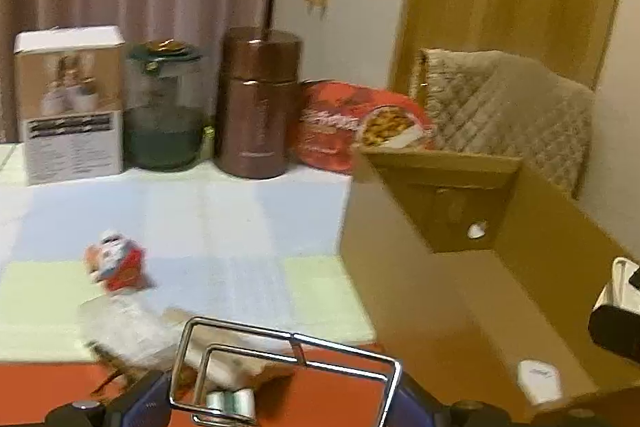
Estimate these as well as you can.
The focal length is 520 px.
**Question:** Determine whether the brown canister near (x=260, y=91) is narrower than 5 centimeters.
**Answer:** No.

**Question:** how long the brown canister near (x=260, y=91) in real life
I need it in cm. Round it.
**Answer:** 20 centimeters.

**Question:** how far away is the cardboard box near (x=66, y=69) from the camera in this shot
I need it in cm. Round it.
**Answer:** 56 centimeters.

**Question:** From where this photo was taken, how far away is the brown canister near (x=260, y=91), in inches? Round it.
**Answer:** 25 inches.

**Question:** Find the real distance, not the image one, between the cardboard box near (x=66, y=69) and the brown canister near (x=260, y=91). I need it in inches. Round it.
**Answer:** 10 inches.

